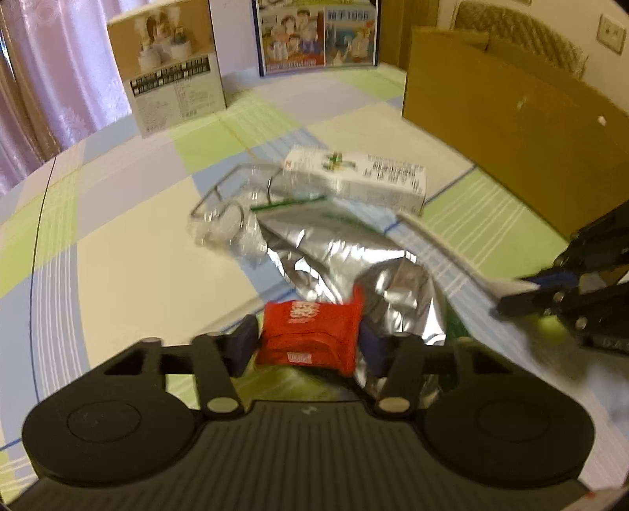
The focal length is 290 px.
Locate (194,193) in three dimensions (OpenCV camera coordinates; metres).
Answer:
(-0.115, -0.058, 0.270)

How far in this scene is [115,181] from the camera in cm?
29.1

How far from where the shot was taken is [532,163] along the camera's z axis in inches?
8.70

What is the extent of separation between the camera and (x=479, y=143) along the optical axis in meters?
0.269

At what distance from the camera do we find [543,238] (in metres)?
0.227

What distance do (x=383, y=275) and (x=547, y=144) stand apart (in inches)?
8.49

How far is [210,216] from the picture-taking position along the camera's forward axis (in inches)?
8.20

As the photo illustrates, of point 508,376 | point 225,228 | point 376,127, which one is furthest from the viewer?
point 376,127

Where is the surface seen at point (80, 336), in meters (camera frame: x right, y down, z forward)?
(-0.187, 0.069, 0.178)

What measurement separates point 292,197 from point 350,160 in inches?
2.57

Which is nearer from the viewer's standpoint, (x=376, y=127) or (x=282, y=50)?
(x=376, y=127)

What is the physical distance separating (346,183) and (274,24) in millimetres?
360

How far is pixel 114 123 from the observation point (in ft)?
1.292

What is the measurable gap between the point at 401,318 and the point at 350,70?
1.608 feet

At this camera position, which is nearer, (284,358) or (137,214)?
(284,358)

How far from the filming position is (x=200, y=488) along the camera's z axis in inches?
1.40

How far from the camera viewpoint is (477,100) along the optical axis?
9.38 inches

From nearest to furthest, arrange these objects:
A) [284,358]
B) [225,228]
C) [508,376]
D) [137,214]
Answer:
[508,376] < [284,358] < [225,228] < [137,214]

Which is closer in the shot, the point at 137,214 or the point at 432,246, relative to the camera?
the point at 432,246

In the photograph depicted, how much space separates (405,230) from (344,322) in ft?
0.424

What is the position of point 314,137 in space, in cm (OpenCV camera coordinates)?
(0.5, -13.2, 32.1)

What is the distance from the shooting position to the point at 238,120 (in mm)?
355

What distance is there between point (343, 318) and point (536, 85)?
25.9 centimetres
